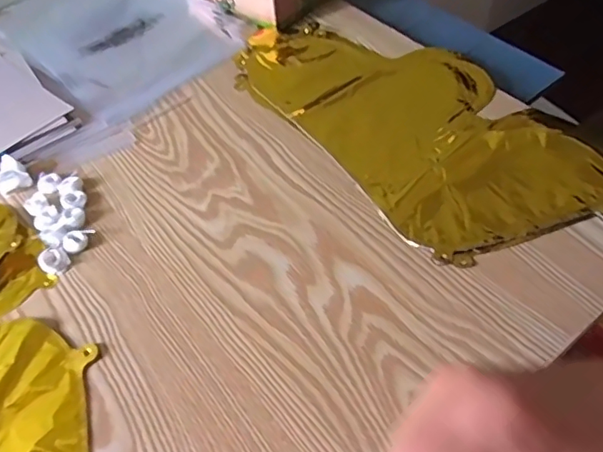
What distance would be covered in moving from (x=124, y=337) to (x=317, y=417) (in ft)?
0.551

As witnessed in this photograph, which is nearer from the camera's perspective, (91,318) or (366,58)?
(91,318)

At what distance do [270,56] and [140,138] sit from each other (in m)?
0.188

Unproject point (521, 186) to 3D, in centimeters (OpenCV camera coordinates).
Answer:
(20.0, -3.6, 50.1)

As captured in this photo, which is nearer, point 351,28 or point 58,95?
point 58,95

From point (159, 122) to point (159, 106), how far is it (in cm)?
2.7

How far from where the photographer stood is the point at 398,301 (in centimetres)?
44.9

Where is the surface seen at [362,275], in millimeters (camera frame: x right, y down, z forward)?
(52, 42, 469)

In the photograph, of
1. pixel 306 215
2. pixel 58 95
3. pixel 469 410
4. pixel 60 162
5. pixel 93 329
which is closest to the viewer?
pixel 469 410

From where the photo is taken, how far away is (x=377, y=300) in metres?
0.451

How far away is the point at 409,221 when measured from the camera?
495 millimetres

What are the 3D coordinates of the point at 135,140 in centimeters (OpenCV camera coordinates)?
(-17.8, -9.2, 60.4)

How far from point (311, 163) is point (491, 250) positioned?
0.193 metres

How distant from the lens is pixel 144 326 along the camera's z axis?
0.456m

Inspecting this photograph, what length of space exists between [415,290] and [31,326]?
1.027 ft

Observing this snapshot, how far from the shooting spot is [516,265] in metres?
0.462

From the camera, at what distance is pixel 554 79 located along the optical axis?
0.680 metres

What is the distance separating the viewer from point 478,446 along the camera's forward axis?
18.4cm

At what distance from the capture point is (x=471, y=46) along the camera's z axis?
0.736 meters

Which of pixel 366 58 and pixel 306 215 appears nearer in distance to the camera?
pixel 306 215

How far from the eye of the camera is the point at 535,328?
42.4 centimetres

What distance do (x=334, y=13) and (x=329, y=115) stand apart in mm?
207

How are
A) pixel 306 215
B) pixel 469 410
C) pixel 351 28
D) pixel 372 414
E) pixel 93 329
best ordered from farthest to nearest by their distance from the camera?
pixel 351 28, pixel 306 215, pixel 93 329, pixel 372 414, pixel 469 410
